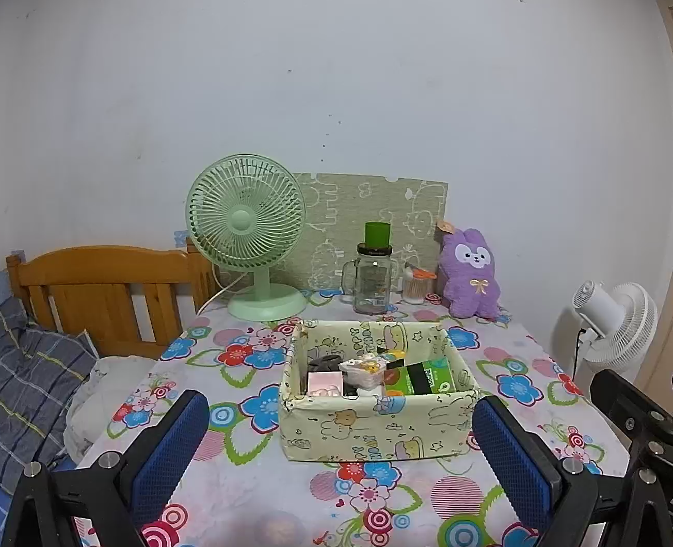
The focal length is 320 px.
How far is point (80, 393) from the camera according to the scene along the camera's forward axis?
57.2 cm

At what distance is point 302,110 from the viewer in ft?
2.199

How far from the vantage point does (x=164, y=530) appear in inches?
7.44

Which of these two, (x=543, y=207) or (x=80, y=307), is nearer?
(x=543, y=207)

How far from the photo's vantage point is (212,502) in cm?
23.4

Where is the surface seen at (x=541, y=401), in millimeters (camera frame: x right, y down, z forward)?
(309, 185, 376)

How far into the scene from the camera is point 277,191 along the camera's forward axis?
0.520 m

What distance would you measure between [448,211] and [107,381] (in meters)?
0.870

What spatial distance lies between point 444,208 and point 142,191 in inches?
30.79

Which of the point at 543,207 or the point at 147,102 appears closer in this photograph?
the point at 147,102

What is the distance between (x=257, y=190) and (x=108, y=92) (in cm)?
65.4

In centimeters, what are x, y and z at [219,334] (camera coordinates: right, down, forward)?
(-22.1, 11.2, 56.0)

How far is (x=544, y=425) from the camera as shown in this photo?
327 millimetres

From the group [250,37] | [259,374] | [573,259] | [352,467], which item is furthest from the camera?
[573,259]

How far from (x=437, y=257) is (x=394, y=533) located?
66.1 centimetres

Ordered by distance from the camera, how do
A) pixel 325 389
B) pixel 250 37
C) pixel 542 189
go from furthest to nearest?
pixel 542 189 → pixel 250 37 → pixel 325 389

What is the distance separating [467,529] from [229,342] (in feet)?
1.542

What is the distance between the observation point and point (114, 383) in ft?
1.654

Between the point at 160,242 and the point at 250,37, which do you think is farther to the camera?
the point at 160,242

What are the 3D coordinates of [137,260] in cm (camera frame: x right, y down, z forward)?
(-53.9, -4.6, 74.0)

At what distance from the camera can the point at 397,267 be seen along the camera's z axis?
2.577 feet

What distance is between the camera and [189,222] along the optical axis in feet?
1.747

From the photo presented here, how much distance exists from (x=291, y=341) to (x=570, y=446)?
0.389 m
